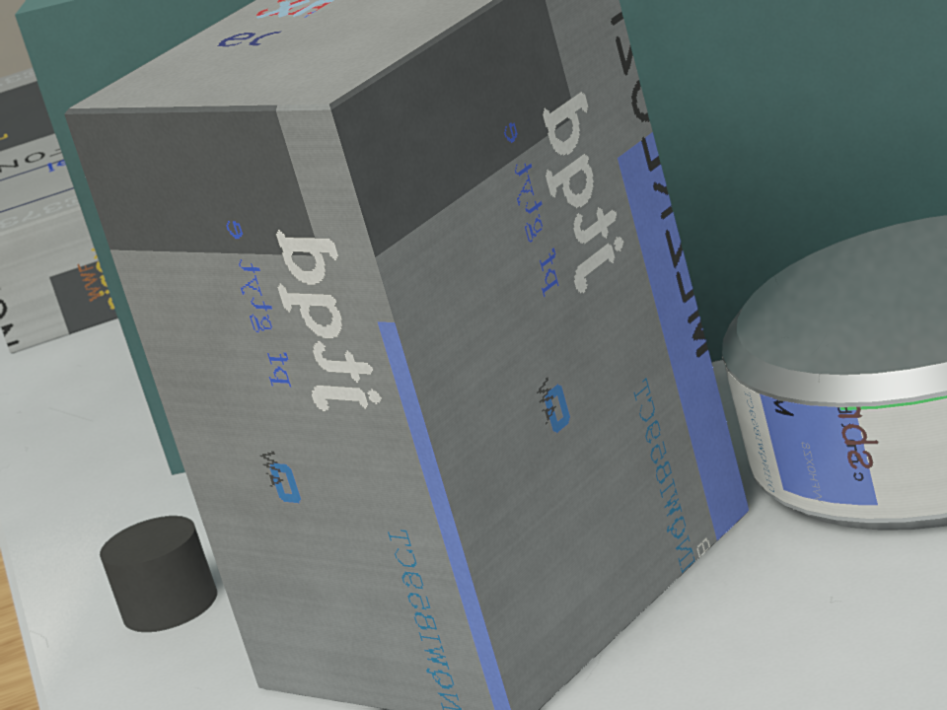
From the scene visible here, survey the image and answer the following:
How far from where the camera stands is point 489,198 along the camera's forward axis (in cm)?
51.7

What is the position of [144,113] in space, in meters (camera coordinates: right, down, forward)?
(-0.060, -0.044, 0.512)

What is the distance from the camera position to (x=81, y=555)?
657 mm

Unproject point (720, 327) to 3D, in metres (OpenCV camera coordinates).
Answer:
(0.058, -0.006, 0.659)

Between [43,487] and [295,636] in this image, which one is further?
[43,487]

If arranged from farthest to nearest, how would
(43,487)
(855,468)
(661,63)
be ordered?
1. (43,487)
2. (661,63)
3. (855,468)

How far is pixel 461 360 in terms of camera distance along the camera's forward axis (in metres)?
0.512

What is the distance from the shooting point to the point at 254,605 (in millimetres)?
561

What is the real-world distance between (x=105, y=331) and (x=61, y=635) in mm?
185

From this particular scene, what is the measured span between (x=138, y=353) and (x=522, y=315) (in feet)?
0.568

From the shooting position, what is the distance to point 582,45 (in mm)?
536

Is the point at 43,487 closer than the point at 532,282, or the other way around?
the point at 532,282

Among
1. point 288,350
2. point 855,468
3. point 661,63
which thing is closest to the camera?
point 288,350

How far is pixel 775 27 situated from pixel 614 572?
14.5cm

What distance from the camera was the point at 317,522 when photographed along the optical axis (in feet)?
1.760

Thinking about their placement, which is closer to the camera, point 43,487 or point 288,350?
point 288,350

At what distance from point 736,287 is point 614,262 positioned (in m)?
0.113

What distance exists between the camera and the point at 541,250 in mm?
529

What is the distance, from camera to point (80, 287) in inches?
31.24

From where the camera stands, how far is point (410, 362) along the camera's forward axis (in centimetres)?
50.2

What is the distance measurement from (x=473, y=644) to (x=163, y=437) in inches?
6.98

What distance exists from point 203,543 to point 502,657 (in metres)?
0.138

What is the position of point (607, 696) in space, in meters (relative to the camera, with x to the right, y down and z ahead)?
(0.025, 0.065, 0.534)
